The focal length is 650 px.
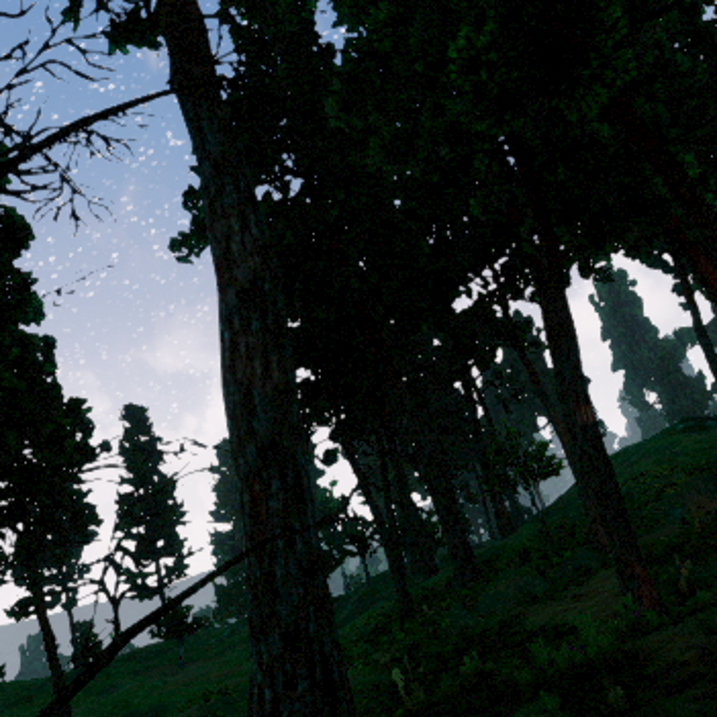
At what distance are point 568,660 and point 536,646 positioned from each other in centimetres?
121

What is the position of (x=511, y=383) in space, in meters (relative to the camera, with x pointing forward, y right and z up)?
(75.46, 18.33, -2.87)

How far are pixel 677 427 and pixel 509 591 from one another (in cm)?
3538

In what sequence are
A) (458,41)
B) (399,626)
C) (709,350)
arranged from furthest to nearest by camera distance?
(709,350), (399,626), (458,41)

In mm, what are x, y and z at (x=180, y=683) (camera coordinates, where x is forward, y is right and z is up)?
(47777, -11954, -22445)

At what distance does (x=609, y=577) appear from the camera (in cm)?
1878

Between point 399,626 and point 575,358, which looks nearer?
point 575,358

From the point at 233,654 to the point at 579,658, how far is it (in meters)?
53.2

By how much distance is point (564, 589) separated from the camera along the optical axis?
19.0 meters

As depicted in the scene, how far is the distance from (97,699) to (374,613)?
27.3m

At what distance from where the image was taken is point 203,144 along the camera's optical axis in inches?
448

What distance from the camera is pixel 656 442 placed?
1853 inches

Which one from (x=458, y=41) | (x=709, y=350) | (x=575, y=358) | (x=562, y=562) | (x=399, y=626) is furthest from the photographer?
(x=709, y=350)

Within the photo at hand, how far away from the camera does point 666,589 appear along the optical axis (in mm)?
14991

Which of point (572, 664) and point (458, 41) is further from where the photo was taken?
point (458, 41)

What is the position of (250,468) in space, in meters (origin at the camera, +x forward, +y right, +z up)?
(9.52, -1.47, -1.55)

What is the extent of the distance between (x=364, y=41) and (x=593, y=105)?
6.52 metres

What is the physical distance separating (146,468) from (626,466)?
159 ft

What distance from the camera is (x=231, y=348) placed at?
10187 mm

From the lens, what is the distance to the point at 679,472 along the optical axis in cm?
3323

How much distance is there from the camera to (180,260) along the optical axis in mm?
38552

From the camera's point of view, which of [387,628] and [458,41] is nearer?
[458,41]

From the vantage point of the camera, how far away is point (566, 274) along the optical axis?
144 feet
